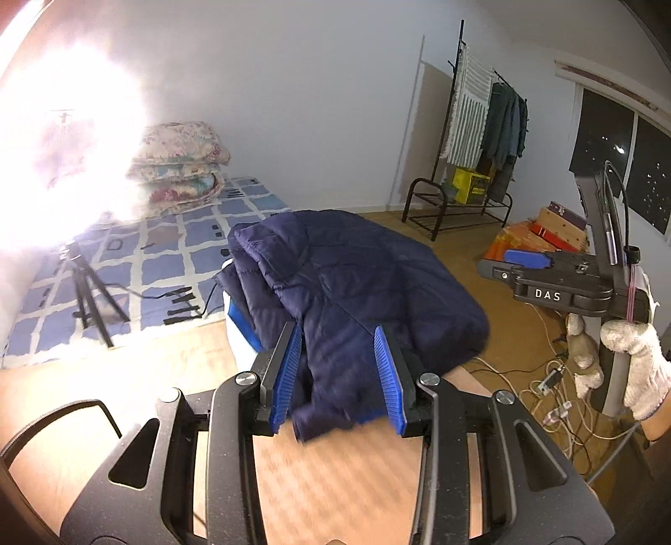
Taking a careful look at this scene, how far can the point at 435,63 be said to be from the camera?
60.69 inches

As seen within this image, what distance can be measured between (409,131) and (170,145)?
1760 millimetres

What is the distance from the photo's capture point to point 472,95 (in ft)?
4.556

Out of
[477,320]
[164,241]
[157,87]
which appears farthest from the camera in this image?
[157,87]

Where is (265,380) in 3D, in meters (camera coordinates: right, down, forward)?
(-0.023, 0.038, 0.076)

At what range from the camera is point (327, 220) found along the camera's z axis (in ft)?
1.465

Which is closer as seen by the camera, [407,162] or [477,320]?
[477,320]

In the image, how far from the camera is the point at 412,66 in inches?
58.04

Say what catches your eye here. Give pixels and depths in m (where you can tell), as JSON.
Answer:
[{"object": "blue checked mat", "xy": [168, 247], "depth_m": 0.623}, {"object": "navy quilted jacket", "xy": [357, 273], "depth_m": 0.357}, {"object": "small tripod", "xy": [88, 289]}]

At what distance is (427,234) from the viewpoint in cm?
178.2

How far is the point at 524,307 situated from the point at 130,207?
6.242 ft

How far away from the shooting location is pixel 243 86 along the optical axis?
1.049m

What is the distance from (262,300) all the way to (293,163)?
4.514 feet

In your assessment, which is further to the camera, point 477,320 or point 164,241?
point 164,241

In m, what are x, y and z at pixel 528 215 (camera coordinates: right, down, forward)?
(2.139, -0.557, 2.248)

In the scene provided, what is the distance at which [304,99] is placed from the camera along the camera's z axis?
1.273 meters

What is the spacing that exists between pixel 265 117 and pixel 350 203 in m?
0.909

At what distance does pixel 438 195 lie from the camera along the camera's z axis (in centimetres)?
182.4
